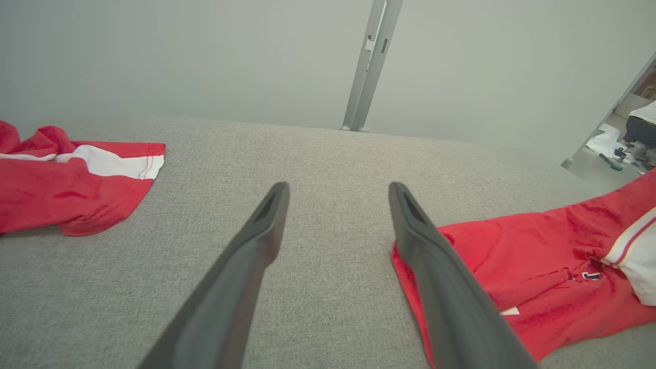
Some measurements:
Of the spot at pixel 76,171 and the metal post at pixel 374,63, the more remote from the camera is the metal post at pixel 374,63.
Of the spot at pixel 484,72 and the spot at pixel 369,335, the more remote from the camera is the spot at pixel 484,72.
Of the spot at pixel 65,234 and the spot at pixel 75,111, the more remote from the camera is the spot at pixel 75,111.
Relative to the camera, the spot at pixel 168,246 sits at a depth of 8.1 in.
Measured in 3D, the distance from the metal post at pixel 374,63 to the spot at pixel 369,335 is 26.5 in.
From where the picture was taken, the spot at pixel 375,347 is about 7.1 in away.
The vector from the spot at pixel 484,72 to the spot at pixel 75,111 has a length of 44.8 in.
Taking depth into account, the spot at pixel 76,171 and the spot at pixel 168,246 are 4.8 in apart.
